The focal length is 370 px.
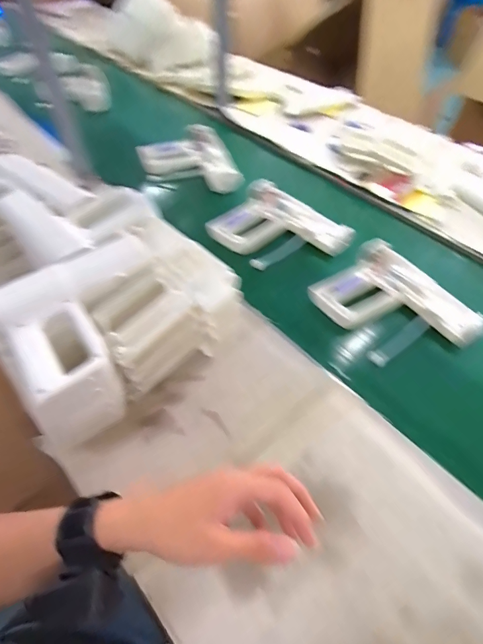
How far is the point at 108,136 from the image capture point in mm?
1221

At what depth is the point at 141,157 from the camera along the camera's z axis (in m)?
0.882

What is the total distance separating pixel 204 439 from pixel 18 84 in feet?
4.635

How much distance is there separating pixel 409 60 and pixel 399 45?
79 mm

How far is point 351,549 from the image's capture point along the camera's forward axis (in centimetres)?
39.5

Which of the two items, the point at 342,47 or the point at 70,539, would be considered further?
the point at 342,47

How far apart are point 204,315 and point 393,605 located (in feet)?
1.208

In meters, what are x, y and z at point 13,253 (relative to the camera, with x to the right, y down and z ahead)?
(-0.414, -0.124, 0.672)

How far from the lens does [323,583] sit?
1.235ft

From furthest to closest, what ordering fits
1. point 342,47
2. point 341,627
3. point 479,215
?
point 342,47, point 479,215, point 341,627

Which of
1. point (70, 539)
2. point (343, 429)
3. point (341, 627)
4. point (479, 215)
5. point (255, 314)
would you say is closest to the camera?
point (70, 539)

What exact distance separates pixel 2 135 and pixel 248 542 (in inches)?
44.44

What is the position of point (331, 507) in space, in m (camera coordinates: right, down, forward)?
(0.103, 0.213, 0.424)

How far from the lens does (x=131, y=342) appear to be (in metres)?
0.441

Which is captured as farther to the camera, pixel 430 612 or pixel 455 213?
pixel 455 213

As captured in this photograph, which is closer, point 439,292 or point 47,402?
point 47,402

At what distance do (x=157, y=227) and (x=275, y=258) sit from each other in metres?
0.234

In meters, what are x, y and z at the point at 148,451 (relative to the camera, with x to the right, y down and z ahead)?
(-0.119, 0.167, 0.473)

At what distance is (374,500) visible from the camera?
1.396 feet

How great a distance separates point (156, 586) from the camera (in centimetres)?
38.6

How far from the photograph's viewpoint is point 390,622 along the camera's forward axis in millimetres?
351

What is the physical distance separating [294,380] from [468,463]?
37.2 centimetres

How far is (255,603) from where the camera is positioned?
376 mm
